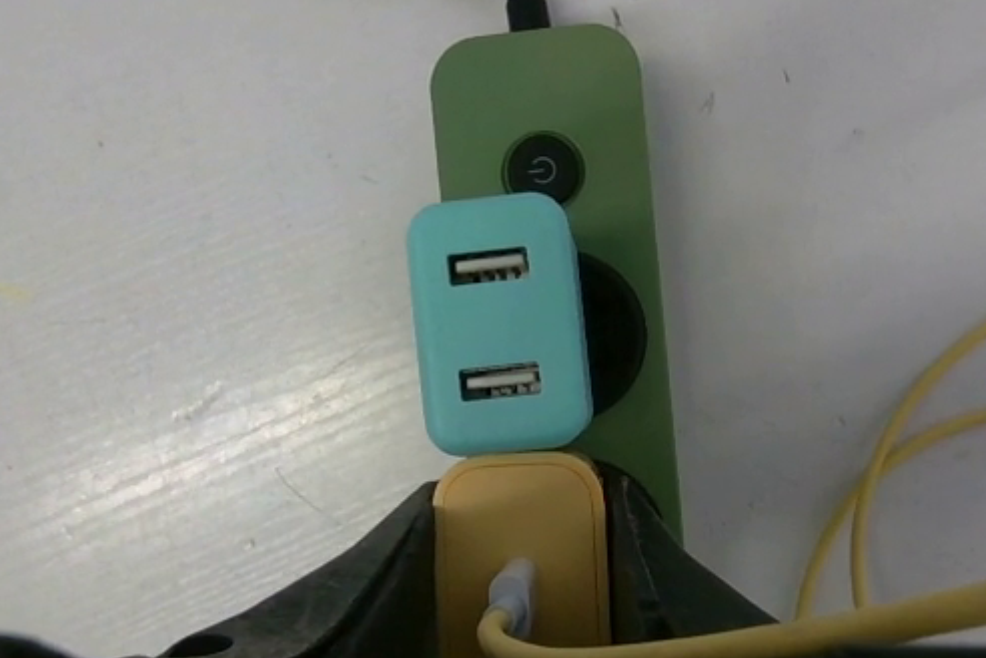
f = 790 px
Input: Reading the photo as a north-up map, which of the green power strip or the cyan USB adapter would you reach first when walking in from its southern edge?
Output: the cyan USB adapter
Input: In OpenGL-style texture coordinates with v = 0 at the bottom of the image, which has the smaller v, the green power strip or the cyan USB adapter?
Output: the cyan USB adapter
